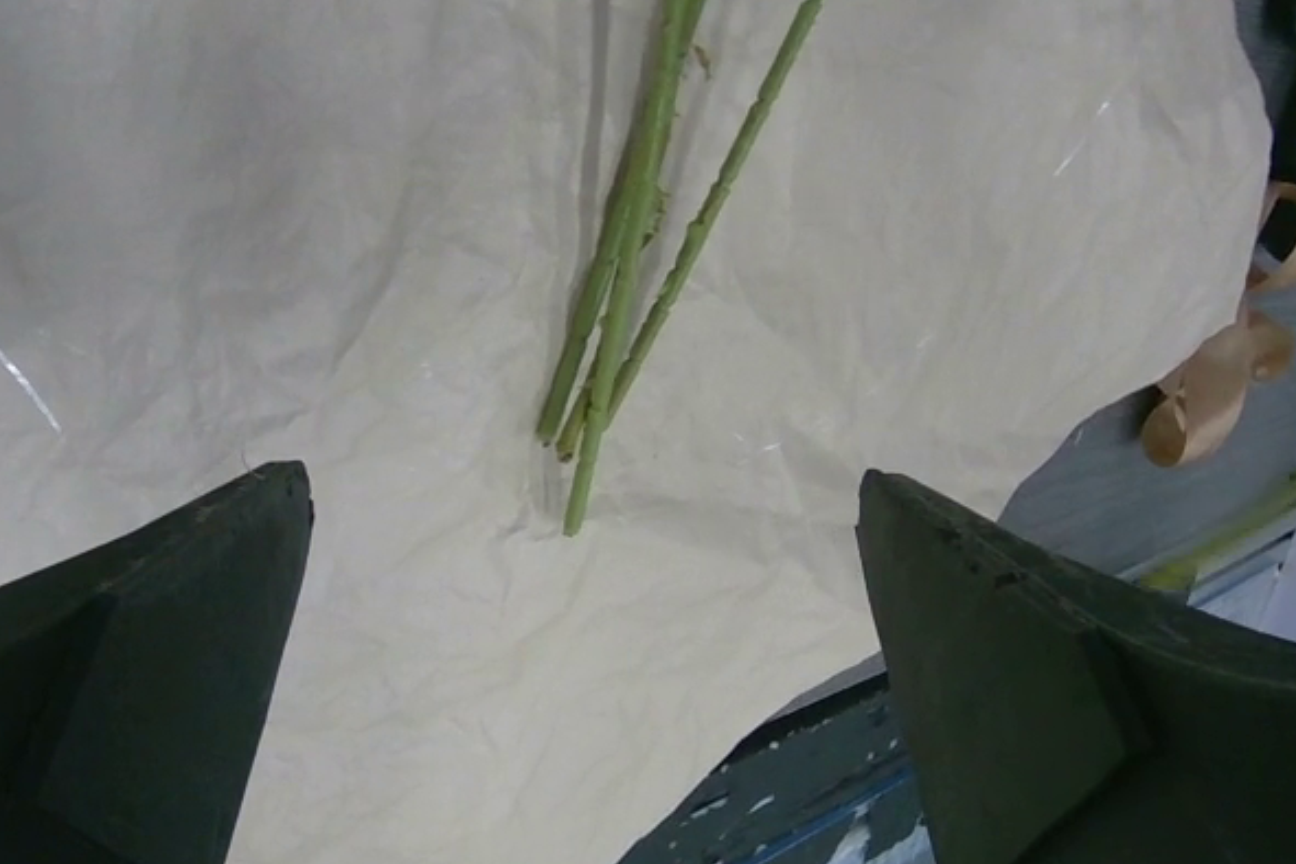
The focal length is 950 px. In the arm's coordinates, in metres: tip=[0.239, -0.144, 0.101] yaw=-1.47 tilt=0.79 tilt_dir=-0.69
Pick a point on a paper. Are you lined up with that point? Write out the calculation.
Paper: at (148, 115)
Going straight down, the gripper lands at: (353, 337)
Error right in the picture: about -0.037 m
Error up in the picture: about 0.052 m
Picture right, in the arm's axes = (cos(yaw), sin(yaw)) = (cos(-1.47), sin(-1.47)) = (0.101, -0.995)
Picture up, in the arm's axes = (-sin(yaw), cos(yaw)) = (0.995, 0.101)
Move = error right * picture right + error up * picture up = -0.037 * (0.101, -0.995) + 0.052 * (0.995, 0.101) = (0.048, 0.042) m
Target = tip + move = (0.239, -0.144) + (0.048, 0.042) = (0.287, -0.102) m
Distance to move = sqrt(0.048^2 + 0.042^2) = 0.064 m
Lined up (within 0.02 m)? 0.064 >= 0.02, so no
